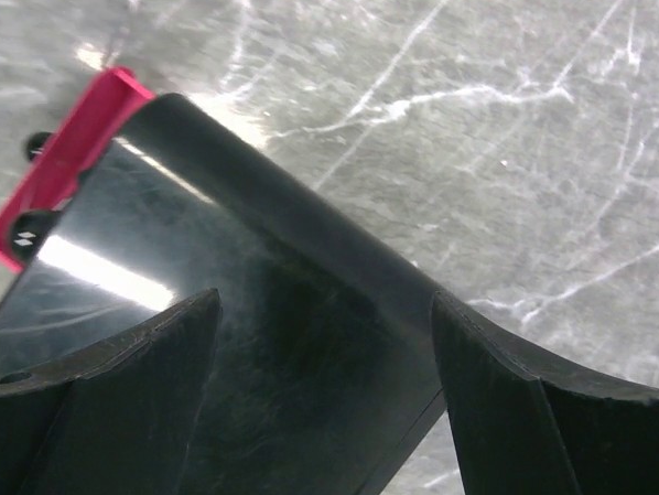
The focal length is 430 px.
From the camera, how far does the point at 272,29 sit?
0.35m

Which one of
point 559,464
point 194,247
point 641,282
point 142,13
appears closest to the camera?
point 559,464

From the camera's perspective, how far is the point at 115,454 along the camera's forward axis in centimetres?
8.3

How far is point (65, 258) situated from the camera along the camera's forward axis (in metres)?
0.19

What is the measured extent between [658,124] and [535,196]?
125 mm

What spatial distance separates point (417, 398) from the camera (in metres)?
0.19

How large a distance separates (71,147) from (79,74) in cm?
7.0

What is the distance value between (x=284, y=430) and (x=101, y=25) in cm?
34.8

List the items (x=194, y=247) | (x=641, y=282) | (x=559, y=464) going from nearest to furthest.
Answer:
1. (x=559, y=464)
2. (x=194, y=247)
3. (x=641, y=282)

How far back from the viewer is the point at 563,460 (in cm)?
6.0

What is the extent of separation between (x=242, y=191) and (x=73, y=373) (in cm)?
11.7

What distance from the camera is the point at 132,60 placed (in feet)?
1.17

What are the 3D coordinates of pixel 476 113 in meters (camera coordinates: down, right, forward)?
(-0.114, 0.125, 0.364)

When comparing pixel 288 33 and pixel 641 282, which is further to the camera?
pixel 641 282

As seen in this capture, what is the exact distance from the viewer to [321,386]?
0.636ft

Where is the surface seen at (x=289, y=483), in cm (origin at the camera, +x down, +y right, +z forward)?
(11.0, -1.9, 20.0)

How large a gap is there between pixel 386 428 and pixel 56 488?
0.495ft

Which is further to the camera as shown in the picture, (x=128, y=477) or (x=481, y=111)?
(x=481, y=111)

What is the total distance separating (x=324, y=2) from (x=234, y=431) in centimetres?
32.7

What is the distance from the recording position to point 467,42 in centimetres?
35.8

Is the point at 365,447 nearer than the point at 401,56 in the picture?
Yes

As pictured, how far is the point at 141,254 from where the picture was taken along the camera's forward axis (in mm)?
187

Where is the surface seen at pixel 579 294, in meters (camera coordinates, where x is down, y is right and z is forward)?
(0.043, 0.224, 0.382)
